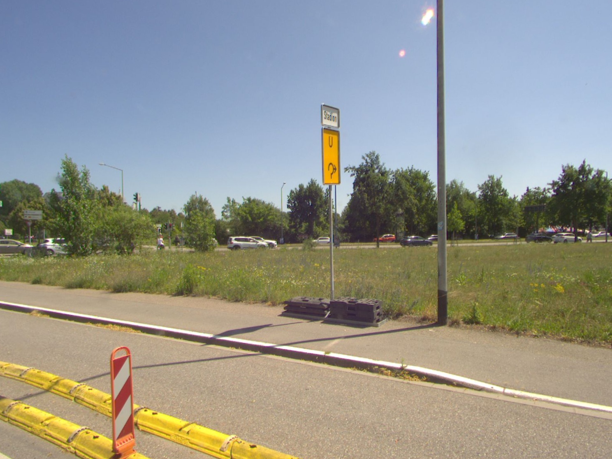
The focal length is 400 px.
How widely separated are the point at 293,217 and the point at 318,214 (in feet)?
14.4

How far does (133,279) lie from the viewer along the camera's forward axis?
35.8 feet

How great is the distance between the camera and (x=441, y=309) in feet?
20.9

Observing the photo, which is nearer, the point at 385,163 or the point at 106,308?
the point at 106,308

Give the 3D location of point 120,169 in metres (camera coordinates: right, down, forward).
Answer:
(-23.17, -7.18, 50.64)

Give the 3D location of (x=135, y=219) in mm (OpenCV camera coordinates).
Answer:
(-11505, -684, 27328)

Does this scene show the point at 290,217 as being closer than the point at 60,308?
No

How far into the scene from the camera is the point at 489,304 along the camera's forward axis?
298 inches

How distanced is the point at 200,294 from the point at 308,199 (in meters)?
59.3

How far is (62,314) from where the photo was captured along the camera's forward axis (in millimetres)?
8158

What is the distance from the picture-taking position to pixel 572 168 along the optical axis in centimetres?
5498

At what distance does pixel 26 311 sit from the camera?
29.1 feet

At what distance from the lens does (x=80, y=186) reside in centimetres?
2466

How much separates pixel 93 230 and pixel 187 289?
18.0m

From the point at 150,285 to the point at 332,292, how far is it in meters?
5.02

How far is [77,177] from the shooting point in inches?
969

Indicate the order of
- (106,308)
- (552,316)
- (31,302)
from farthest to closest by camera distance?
(31,302)
(106,308)
(552,316)

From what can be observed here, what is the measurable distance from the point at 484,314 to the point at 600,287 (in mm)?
4415

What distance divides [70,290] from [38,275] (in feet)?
9.48

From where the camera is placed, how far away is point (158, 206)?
59.6 metres

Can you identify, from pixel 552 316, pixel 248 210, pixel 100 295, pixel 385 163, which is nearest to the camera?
pixel 552 316

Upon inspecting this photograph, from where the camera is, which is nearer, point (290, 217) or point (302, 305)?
point (302, 305)

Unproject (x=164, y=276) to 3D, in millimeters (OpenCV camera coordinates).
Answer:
(-3776, 1212, 10749)
